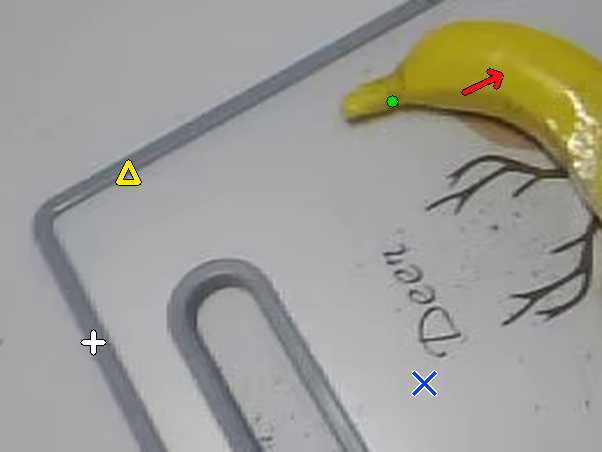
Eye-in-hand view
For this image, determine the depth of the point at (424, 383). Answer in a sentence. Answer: The depth is 402mm.
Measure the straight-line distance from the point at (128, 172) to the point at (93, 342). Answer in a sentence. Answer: I get 68mm.
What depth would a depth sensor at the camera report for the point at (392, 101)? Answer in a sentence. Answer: The depth is 436mm.
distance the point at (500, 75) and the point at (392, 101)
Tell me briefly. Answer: Best guess: 46mm.
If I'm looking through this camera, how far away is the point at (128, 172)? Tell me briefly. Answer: Roughly 451mm from the viewpoint.
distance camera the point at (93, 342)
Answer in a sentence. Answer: Its depth is about 430mm.
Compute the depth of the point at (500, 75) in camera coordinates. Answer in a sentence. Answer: I'd estimate 412mm.
